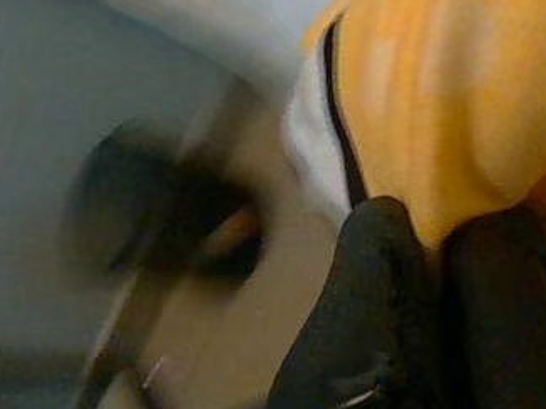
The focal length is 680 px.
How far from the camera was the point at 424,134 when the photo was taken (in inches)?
2.99

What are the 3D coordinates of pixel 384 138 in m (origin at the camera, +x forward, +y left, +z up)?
(0.082, -0.014, 0.008)

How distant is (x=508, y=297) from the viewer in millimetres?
67

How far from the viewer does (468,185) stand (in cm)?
7.7

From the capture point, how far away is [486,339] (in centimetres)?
6.5

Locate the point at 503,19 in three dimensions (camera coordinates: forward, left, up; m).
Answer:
(0.069, -0.024, 0.020)

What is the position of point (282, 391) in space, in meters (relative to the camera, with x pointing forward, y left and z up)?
(0.066, -0.001, -0.018)

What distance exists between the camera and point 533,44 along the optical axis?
0.070 metres

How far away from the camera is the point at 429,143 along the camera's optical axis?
0.076 metres

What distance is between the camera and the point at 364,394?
0.200ft

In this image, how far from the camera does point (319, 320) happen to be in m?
0.069

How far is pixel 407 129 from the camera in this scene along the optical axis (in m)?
0.077

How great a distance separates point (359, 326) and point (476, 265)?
16 mm
